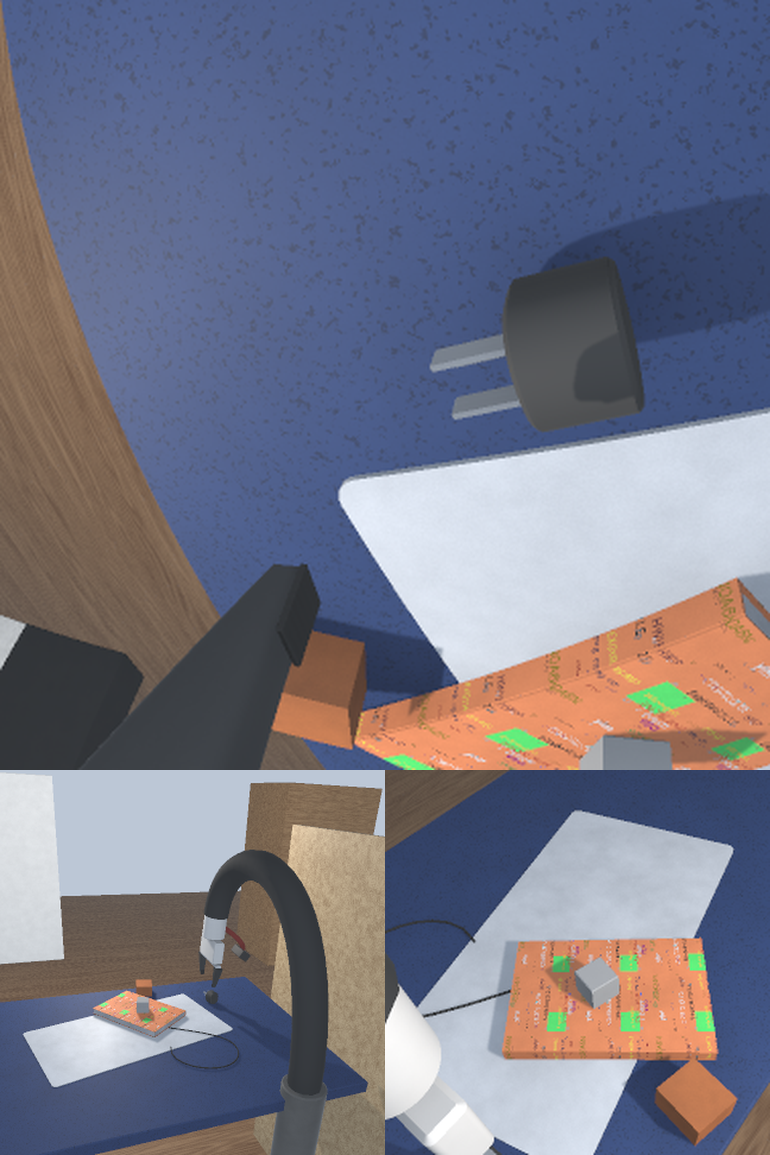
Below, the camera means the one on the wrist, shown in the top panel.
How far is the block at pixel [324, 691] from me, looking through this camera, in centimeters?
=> 23.1 centimeters
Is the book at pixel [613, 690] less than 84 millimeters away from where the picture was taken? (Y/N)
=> N
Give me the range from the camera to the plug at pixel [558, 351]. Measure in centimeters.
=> 11.3 centimeters
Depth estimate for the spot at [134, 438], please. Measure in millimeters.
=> 210 millimeters
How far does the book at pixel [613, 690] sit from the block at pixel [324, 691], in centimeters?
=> 11.0 centimeters
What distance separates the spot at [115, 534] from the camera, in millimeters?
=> 1574 millimeters
